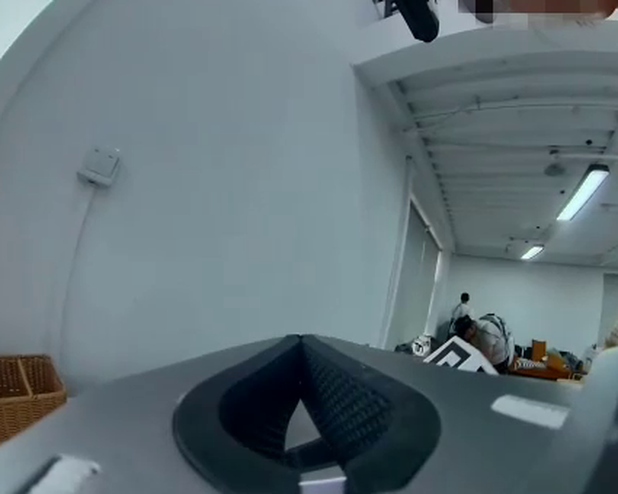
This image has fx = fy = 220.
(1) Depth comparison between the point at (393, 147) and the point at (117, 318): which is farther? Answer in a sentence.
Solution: I think the point at (393, 147).
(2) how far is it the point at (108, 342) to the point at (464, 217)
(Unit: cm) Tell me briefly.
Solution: Around 425.6 centimeters, point to point.
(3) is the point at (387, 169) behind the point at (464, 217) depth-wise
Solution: No.
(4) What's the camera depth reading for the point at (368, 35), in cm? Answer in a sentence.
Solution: That's 104.2 centimeters.
